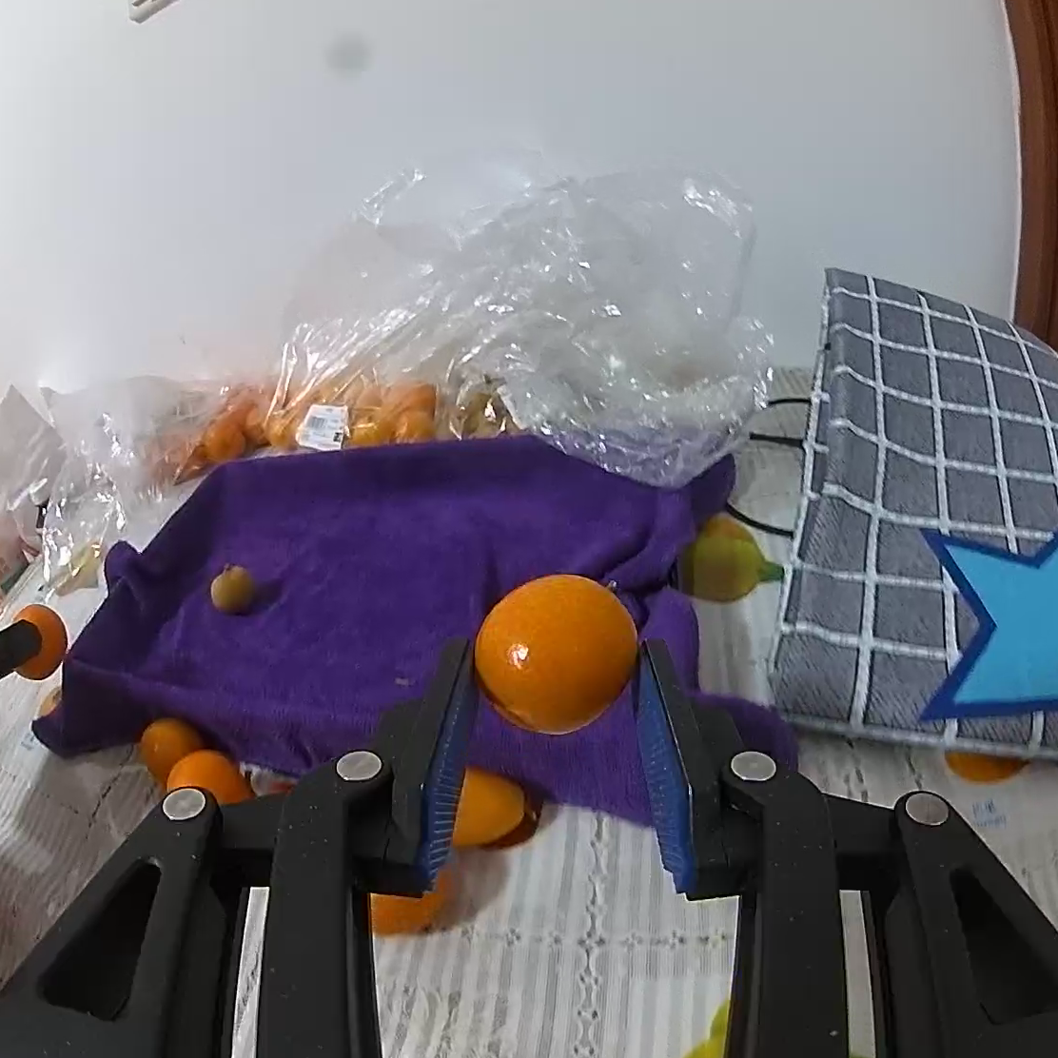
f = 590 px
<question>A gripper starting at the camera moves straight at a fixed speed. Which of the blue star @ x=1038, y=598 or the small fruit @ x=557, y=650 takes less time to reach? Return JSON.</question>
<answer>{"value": "the small fruit"}</answer>
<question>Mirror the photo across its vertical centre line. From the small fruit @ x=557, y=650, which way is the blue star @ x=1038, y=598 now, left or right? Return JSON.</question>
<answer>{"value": "left"}</answer>
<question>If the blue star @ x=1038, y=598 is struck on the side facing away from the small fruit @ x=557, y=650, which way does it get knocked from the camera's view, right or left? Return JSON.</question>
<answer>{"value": "left"}</answer>
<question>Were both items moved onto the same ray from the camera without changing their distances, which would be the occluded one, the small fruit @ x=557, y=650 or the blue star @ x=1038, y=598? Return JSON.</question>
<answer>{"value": "the blue star"}</answer>
